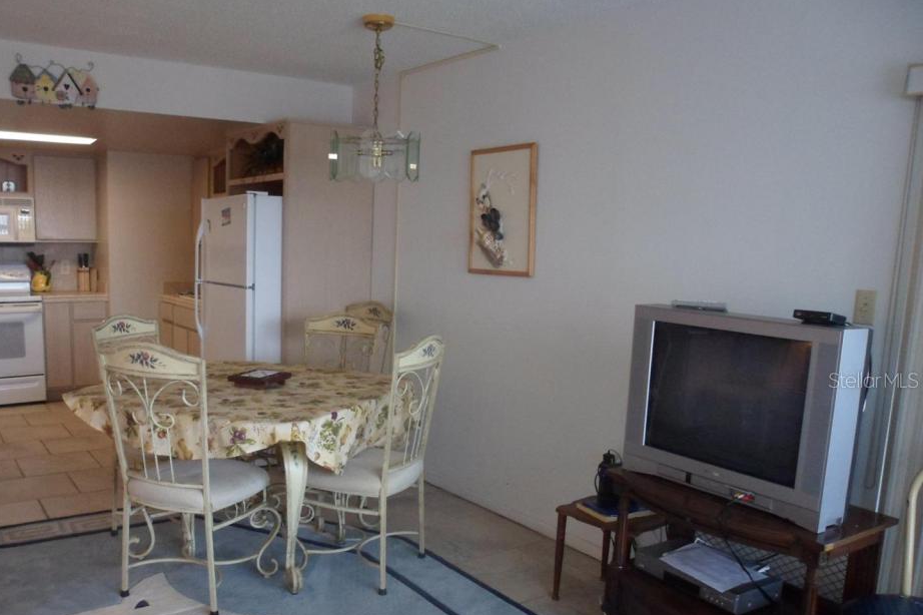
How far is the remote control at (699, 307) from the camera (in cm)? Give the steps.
Opposite edges: (671, 304), (727, 308)
Real span across the view ~ 18.8 cm
Span in pixels = sqrt((727 - 671)**2 + (308 - 304)**2) = 56 px
Focal length ~ 770 px
Depth = focal length * real span / span in pixels = 770 * 18.8 / 56 = 258.5 cm
